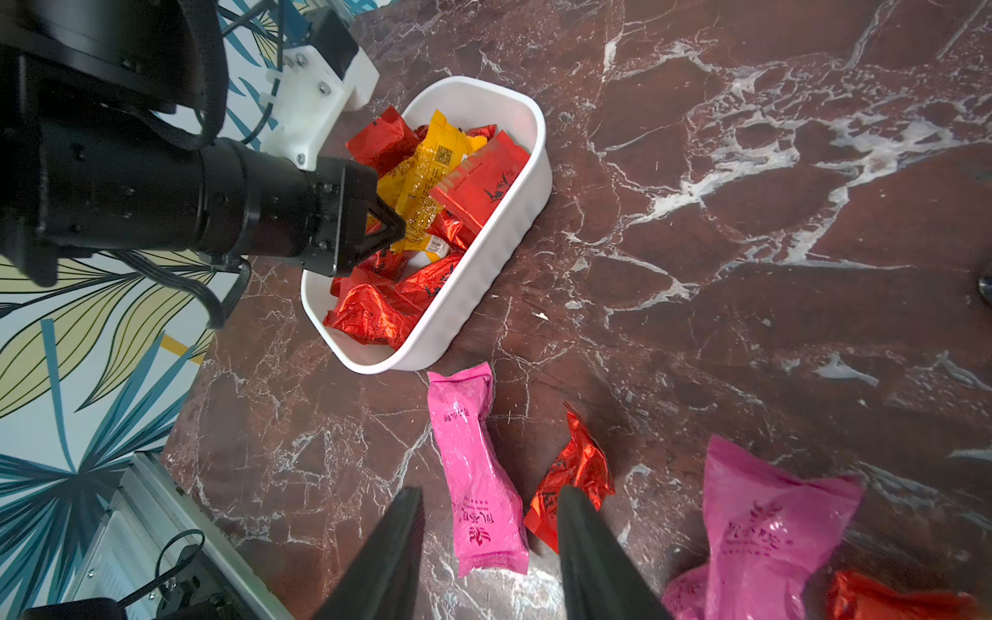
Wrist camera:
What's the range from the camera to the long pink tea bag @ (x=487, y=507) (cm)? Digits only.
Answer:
22.6
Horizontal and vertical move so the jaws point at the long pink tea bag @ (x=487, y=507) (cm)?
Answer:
left by 0.1 and down by 12.3
